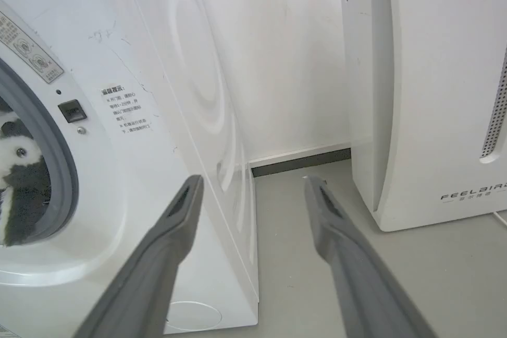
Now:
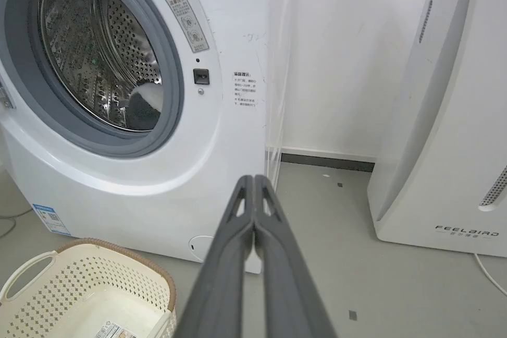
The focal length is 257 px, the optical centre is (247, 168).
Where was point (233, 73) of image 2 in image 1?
[102, 93]
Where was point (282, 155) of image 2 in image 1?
[253, 170]
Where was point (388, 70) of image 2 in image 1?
[329, 46]
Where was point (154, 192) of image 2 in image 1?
[88, 270]
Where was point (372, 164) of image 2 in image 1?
[348, 150]
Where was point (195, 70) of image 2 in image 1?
[61, 106]
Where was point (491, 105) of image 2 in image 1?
[452, 37]
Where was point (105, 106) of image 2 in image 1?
hidden
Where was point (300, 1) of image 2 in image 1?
[210, 3]
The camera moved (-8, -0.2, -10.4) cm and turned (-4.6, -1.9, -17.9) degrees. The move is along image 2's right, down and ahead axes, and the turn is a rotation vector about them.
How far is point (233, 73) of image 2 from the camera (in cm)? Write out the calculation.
In image 1: (102, 93)
Lens distortion: small
Corrected for the turn = (102, 93) rotated by (4.6, 1.9, 17.9) degrees = (142, 31)
Parallax in x = 142 - 233 = -91 px
Pixels from centre = 142 - 247 = -105 px
Depth = (focal length * move right - pixels from centre * move ahead) / parallax = (257 * (-8) - (-105) * (-10.4)) / (-91) = (-2056 - 1092) / (-91) = -3148 / (-91) = 34.6 cm
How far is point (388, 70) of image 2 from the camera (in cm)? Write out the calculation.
In image 1: (329, 46)
Lens distortion: small
Corrected for the turn = (329, 46) rotated by (4.6, 1.9, 17.9) degrees = (381, 53)
Parallax in y = 53 - 70 = -17 px
Pixels from centre = 53 - 168 = -115 px
Depth = (focal length * move down - pixels from centre * move ahead) / parallax = (257 * (-0.2) - (-115) * (-10.4)) / (-17) = (-51.4 - 1196) / (-17) = -1247.4 / (-17) = 73.4 cm
